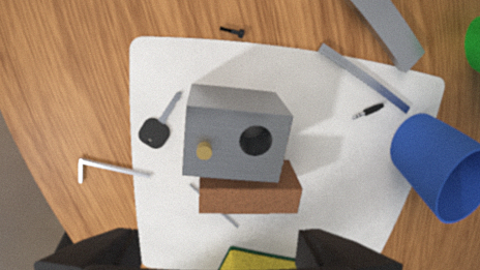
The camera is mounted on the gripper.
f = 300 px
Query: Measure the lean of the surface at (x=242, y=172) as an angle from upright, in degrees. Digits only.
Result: 90
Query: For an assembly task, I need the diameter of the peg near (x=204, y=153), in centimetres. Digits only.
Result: 1
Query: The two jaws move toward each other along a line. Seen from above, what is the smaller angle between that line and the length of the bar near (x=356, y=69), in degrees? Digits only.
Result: 27
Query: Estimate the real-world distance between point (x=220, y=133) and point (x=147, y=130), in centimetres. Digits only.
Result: 9
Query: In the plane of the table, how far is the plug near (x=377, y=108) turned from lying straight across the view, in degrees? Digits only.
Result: 23
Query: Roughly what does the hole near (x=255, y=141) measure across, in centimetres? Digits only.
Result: 2
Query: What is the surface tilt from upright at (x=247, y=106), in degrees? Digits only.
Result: 0
